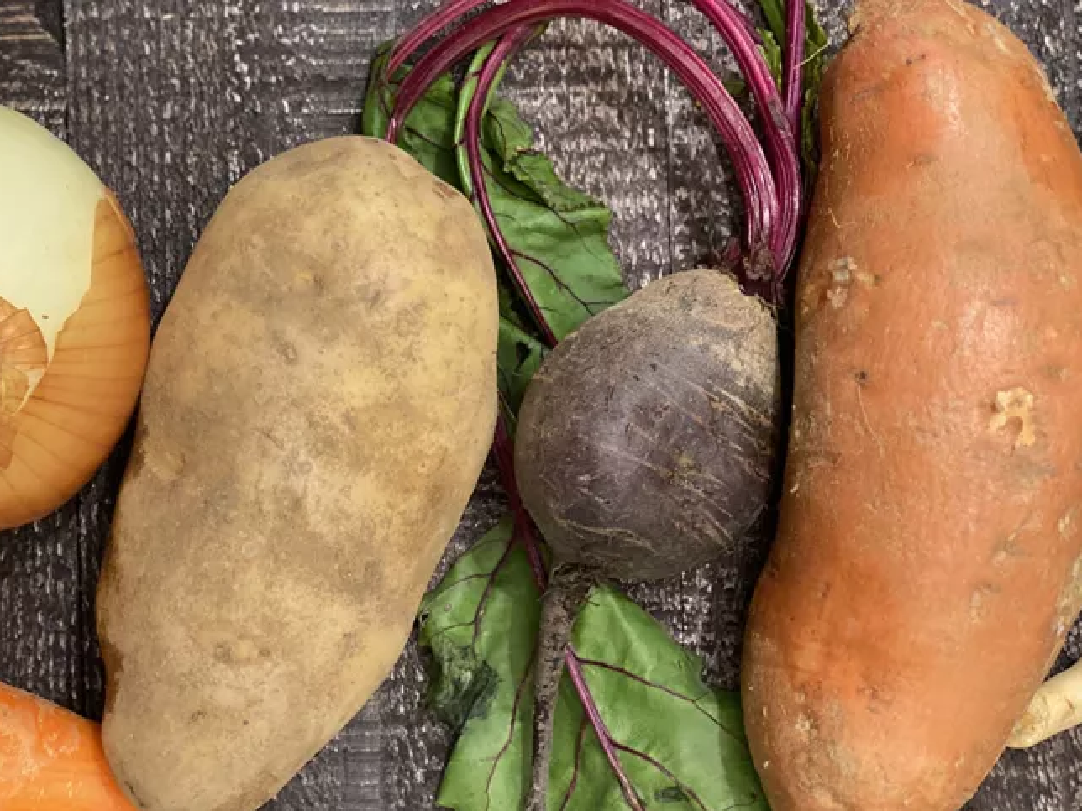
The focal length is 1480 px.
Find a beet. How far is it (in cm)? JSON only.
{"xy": [654, 430], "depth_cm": 26.3}
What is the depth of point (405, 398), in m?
0.25
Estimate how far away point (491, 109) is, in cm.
29.4
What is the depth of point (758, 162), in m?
0.28
